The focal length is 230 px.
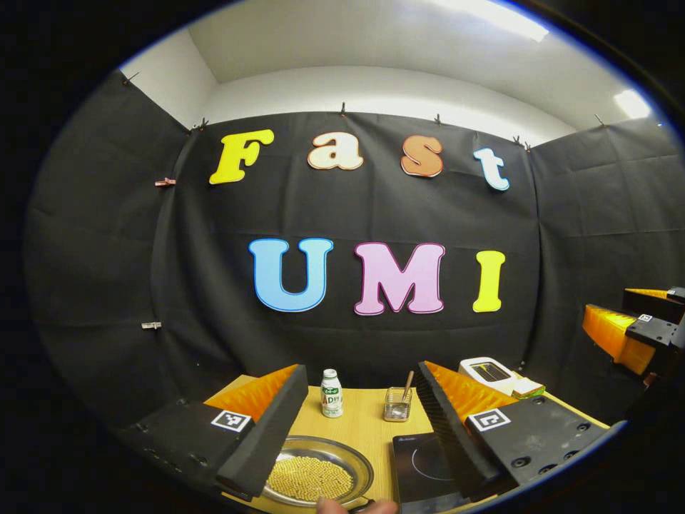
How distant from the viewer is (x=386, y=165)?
0.776m

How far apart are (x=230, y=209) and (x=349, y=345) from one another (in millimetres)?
732

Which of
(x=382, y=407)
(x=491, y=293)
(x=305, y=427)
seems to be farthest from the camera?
(x=491, y=293)

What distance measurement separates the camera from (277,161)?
2.638 ft

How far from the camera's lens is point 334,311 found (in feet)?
2.537

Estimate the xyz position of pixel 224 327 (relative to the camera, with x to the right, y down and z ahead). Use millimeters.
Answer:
(-475, 312, 785)

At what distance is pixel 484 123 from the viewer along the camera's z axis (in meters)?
0.789

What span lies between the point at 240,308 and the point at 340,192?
23.99 inches

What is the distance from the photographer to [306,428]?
47.3 centimetres

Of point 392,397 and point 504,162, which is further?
point 504,162

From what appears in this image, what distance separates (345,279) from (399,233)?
0.259 m

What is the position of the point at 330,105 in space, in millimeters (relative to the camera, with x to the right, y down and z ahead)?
(-72, -787, 829)

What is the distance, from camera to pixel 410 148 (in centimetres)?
77.5

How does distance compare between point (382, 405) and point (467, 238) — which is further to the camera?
point (467, 238)

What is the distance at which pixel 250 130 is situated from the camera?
827mm

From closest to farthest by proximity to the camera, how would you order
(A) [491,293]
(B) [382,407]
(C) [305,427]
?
(C) [305,427]
(B) [382,407]
(A) [491,293]

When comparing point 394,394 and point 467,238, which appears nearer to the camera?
point 394,394

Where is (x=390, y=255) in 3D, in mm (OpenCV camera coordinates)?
(163, -7, 760)

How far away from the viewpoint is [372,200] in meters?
0.770

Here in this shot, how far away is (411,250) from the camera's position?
2.478ft

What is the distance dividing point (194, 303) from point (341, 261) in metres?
0.645

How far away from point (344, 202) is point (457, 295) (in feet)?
1.827

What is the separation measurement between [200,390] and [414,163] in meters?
1.449
